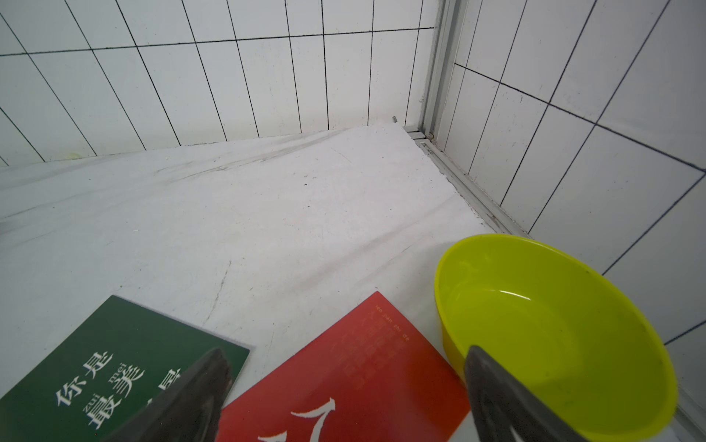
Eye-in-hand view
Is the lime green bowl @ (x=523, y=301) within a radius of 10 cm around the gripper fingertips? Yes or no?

No.

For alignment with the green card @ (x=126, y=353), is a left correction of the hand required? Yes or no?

Yes.

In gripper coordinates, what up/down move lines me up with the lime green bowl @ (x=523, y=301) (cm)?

4.8 cm down.

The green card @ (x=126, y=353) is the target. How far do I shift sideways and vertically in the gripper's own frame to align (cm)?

15.8 cm left; 7.2 cm down.

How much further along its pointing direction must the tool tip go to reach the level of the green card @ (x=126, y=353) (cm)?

5.6 cm.

